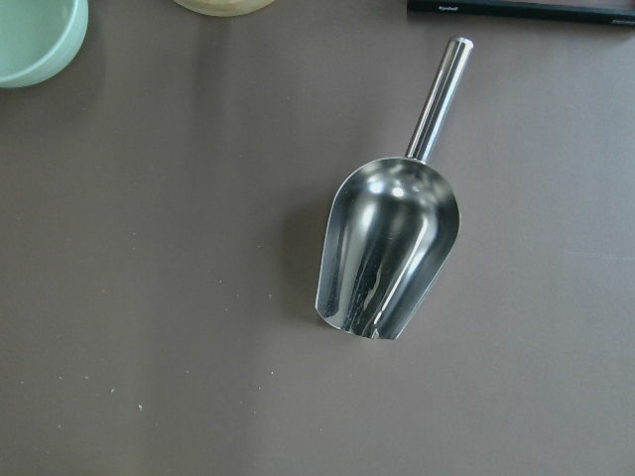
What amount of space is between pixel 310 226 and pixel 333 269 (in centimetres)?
4.5

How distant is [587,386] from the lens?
0.374m

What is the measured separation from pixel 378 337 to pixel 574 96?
0.259 meters

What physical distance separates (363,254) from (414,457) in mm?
172

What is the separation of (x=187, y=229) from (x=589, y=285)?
13.23 inches

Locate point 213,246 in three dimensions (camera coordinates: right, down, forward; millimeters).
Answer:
(-87, 8, 382)

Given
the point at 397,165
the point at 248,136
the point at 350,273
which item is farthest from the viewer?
the point at 248,136

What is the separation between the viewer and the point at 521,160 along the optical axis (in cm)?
38.1

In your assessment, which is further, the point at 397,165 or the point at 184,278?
the point at 184,278

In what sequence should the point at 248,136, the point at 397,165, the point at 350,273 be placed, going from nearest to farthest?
the point at 397,165
the point at 350,273
the point at 248,136

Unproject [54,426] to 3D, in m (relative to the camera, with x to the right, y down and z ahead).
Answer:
(-0.219, 0.158, 0.379)

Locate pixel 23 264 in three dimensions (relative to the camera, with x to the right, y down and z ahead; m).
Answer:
(-0.248, 0.023, 0.384)

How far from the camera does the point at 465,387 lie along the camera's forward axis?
0.375m

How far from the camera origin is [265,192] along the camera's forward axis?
38.3 centimetres

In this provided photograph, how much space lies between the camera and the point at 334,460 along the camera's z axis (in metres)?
0.375

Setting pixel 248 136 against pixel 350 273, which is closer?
pixel 350 273

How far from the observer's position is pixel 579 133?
1.251 ft

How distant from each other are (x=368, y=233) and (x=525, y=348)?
162mm

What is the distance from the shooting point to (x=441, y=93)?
1.085 ft

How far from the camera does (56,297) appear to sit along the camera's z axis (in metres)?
0.383

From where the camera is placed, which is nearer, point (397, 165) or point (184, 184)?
point (397, 165)

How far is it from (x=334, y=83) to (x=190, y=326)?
0.236 metres

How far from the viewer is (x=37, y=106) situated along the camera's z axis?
15.31 inches
